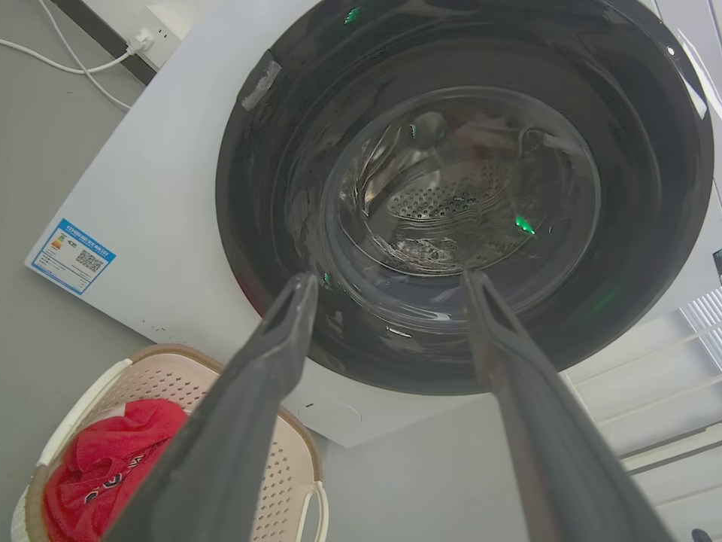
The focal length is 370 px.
The surface at (x=73, y=216) lies at roughly 464 mm from the camera.
The estimated distance from the surface at (x=550, y=223) to the surface at (x=216, y=342) is 495 mm.
The z-distance from the camera to the surface at (x=243, y=163) is 359 mm.
The estimated distance from the surface at (x=330, y=464) to the surface at (x=83, y=369) is 450 mm.
By my estimate, the surface at (x=330, y=464) is 734 mm from the camera.
Looking through the camera, the surface at (x=552, y=43) is about 276 mm away.
From the viewpoint of this photo, the surface at (x=216, y=342) is 574 mm away.
